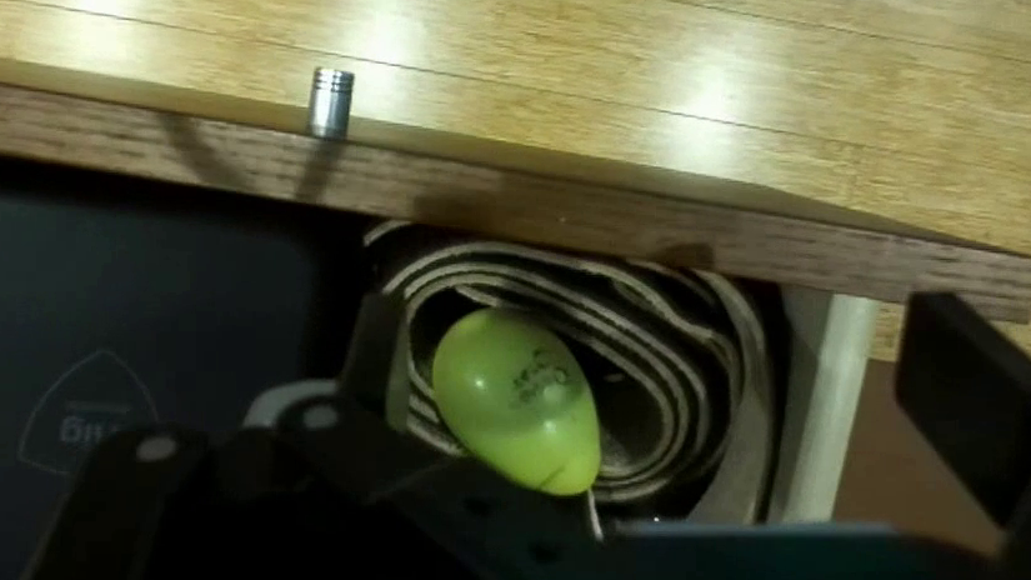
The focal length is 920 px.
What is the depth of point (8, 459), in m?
0.225
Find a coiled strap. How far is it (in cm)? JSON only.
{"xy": [689, 358], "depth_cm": 26.4}
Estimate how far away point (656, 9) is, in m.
1.169
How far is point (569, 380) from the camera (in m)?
0.250
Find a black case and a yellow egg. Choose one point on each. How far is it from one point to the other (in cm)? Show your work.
Black case: pixel (88, 371), depth ≈ 22.8 cm
Yellow egg: pixel (515, 403), depth ≈ 24.2 cm
Difference in the image plane ≈ 10.7 cm
Depth difference = 24.2 - 22.8 = 1.4 cm
Total distance = sqrt(difference in the image plane^2 + depth difference^2) = sqrt(10.7^2 + 1.4^2) = 10.8 cm
